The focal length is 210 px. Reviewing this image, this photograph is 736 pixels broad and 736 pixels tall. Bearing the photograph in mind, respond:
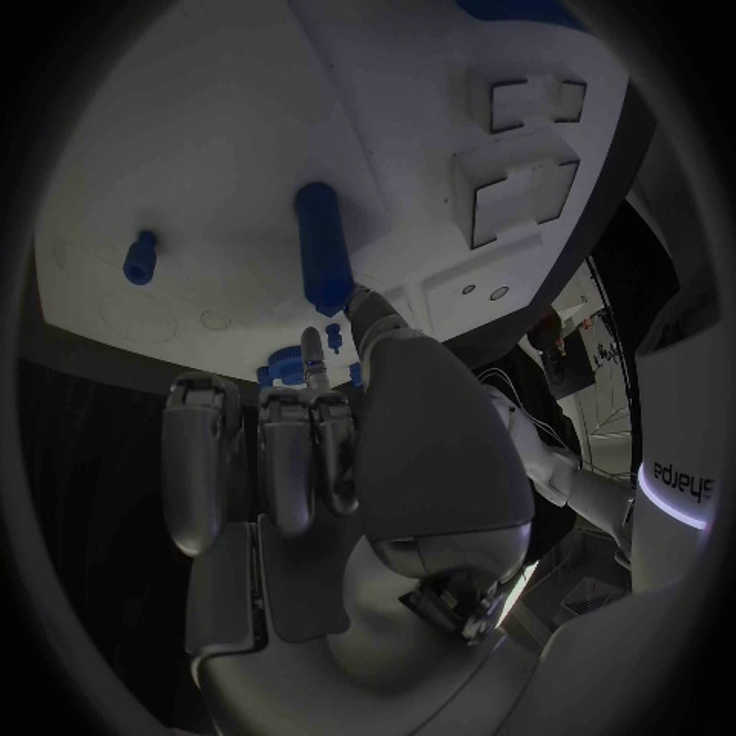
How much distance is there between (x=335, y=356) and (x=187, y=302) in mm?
170

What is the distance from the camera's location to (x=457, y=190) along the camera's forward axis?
0.085m

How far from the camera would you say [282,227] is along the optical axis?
75mm

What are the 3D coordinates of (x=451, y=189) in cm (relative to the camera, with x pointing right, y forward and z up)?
(4.8, 9.0, 7.7)

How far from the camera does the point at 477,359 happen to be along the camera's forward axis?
505mm

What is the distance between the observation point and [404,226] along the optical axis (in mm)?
109

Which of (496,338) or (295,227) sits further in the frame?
(496,338)

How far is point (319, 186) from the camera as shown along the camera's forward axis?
0.210 ft

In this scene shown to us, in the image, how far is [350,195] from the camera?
0.236 feet

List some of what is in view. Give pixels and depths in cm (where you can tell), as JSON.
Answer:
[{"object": "blue peg", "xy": [322, 247], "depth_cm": 5.8}, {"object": "board", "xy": [200, 138]}]

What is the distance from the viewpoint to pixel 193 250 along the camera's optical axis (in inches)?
2.59

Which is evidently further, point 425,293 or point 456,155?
point 425,293

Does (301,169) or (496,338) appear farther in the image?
(496,338)

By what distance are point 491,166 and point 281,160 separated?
89 mm

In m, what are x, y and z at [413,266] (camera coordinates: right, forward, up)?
(0.038, 0.142, 0.060)

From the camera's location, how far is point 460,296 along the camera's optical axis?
0.179 metres

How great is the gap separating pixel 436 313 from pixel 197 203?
0.201 metres

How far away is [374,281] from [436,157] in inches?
3.28
